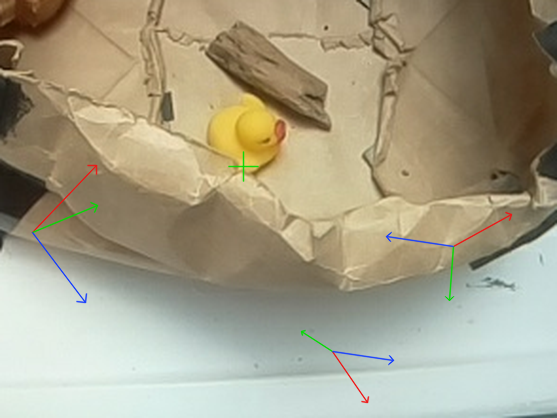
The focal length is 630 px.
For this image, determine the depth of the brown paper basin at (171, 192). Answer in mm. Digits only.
183
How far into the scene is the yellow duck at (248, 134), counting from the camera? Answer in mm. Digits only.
281
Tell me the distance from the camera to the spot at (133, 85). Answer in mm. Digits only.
298
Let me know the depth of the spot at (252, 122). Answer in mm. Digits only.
281
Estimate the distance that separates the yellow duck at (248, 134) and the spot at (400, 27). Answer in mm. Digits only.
98
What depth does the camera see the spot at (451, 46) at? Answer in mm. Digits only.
321
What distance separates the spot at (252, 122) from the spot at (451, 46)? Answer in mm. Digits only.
110
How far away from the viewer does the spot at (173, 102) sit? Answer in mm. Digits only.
301
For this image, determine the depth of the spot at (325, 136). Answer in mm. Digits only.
309
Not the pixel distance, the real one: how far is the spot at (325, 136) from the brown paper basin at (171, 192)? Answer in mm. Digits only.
140
